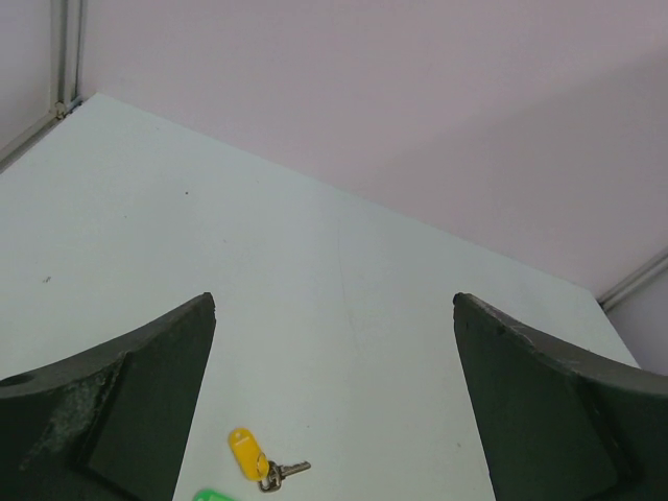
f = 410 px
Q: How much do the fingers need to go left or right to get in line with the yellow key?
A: left 7.1 cm
